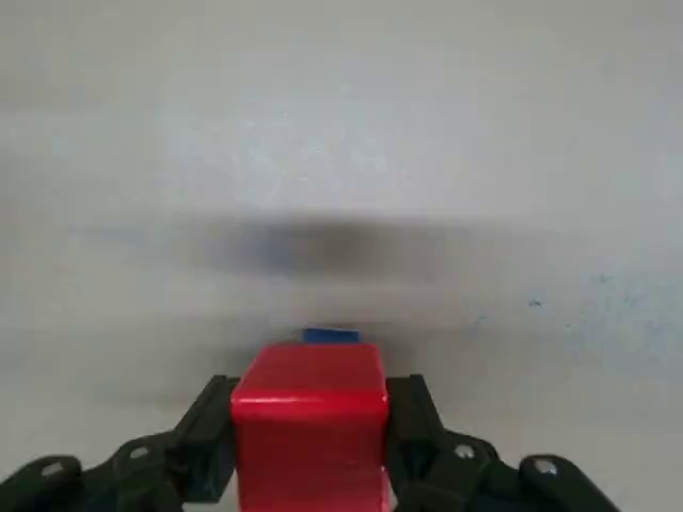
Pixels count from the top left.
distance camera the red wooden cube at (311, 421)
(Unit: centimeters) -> 12.1
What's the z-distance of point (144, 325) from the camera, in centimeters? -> 23.2
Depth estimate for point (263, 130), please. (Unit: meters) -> 0.219
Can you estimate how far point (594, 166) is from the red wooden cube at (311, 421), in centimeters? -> 20.5
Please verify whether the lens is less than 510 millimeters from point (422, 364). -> yes
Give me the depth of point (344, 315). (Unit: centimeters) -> 23.3
